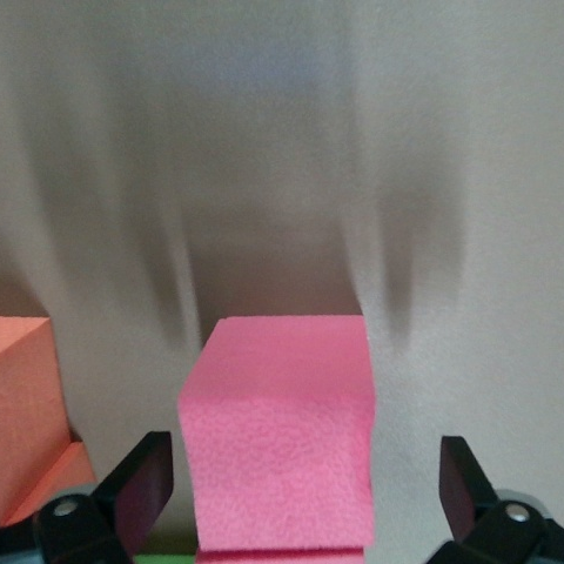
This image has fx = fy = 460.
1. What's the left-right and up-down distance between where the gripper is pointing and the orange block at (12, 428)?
10.9 cm to the left / 1.0 cm up
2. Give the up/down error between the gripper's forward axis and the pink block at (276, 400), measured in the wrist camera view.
3.4 cm up
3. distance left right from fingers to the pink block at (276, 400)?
0.6 cm to the left
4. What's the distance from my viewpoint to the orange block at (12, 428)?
16.6 cm
